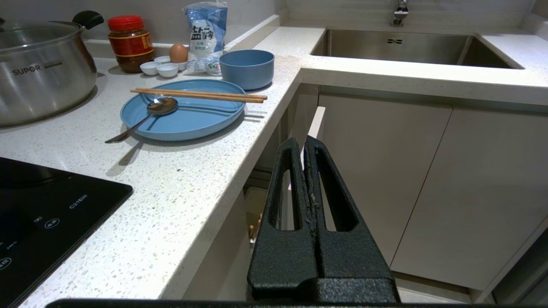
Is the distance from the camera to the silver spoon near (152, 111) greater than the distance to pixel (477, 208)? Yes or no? no
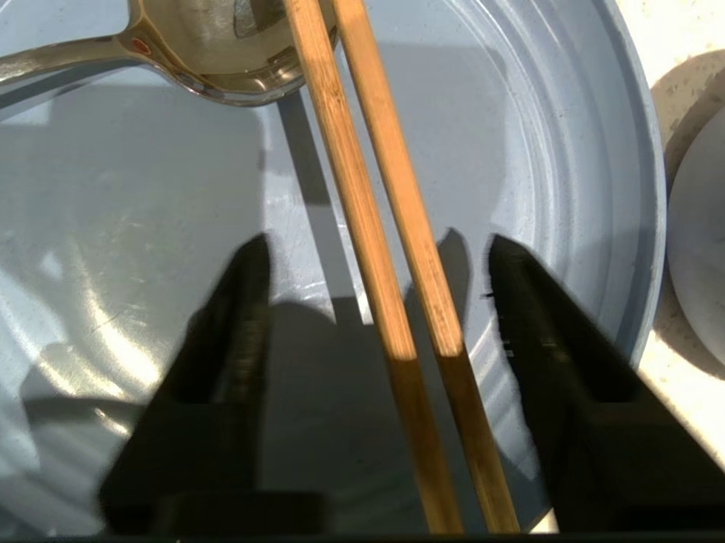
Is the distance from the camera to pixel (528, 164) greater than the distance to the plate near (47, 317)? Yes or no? yes
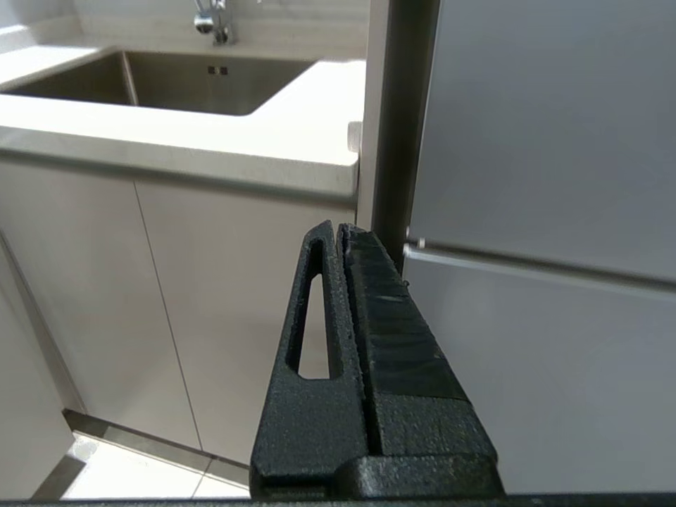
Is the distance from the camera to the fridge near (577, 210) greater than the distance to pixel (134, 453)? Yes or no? no
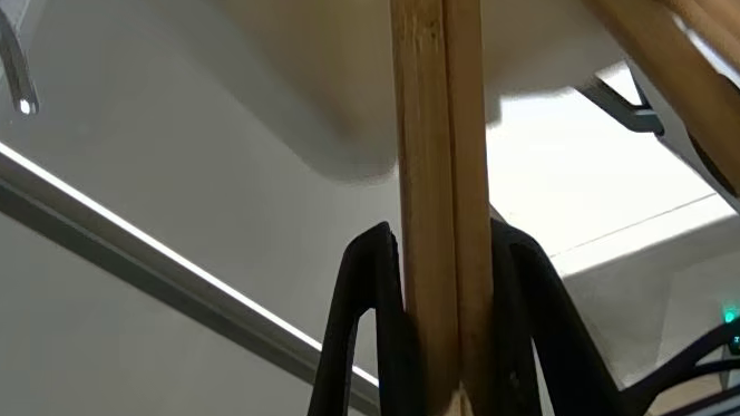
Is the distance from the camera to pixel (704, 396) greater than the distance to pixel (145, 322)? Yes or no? no
